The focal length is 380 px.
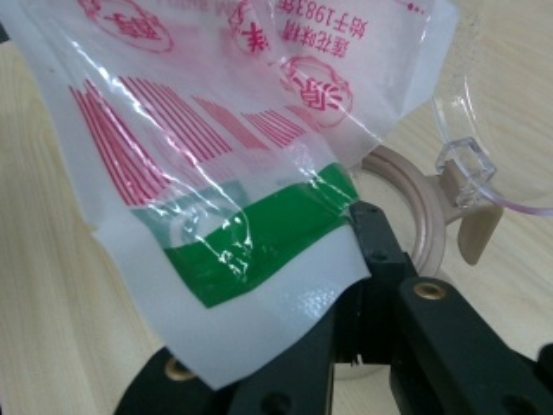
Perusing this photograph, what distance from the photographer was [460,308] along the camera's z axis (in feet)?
0.206

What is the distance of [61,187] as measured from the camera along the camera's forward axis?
29.6 cm

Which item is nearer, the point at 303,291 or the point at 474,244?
the point at 303,291

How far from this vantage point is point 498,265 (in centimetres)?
20.1

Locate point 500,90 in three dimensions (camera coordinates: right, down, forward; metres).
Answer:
(0.171, -0.089, 0.271)

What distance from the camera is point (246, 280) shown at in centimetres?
7.2

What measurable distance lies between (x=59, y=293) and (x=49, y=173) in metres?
0.107

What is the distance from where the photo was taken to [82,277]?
250mm

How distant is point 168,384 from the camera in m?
0.055

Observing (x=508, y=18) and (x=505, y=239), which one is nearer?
(x=505, y=239)

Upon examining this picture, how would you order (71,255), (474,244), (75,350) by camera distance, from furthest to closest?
(71,255)
(75,350)
(474,244)

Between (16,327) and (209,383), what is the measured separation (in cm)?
24.0

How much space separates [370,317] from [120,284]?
20.3 centimetres

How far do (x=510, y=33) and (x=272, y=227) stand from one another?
33.8cm

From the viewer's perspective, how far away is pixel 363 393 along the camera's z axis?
181mm

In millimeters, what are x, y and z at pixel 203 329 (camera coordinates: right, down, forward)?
(-12, 20, 63)

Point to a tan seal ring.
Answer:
[425, 225]

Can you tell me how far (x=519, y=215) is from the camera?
21.5cm
